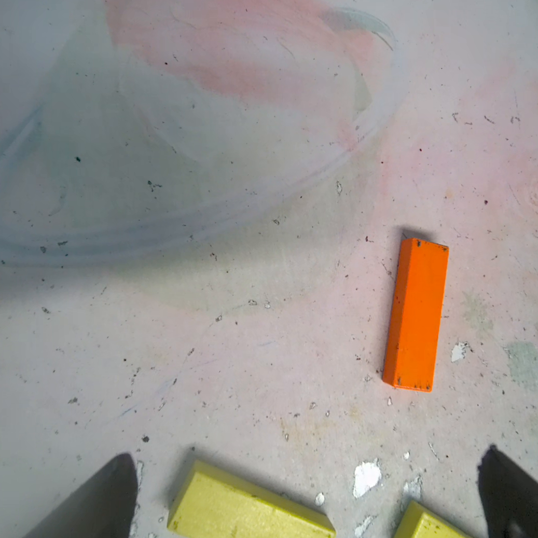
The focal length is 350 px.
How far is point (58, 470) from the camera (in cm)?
17.5
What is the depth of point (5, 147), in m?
0.176
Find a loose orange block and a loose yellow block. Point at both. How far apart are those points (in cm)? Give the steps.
Loose orange block: at (415, 314), depth ≈ 22.0 cm
Loose yellow block: at (251, 514), depth ≈ 18.9 cm
Gap in the image plane ≈ 13.7 cm
Depth gap = 22.0 - 18.9 = 3.1 cm
Straight-line distance = sqrt(gap in the image plane^2 + depth gap^2) = sqrt(13.7^2 + 3.1^2) = 14.0 cm
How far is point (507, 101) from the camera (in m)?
0.268
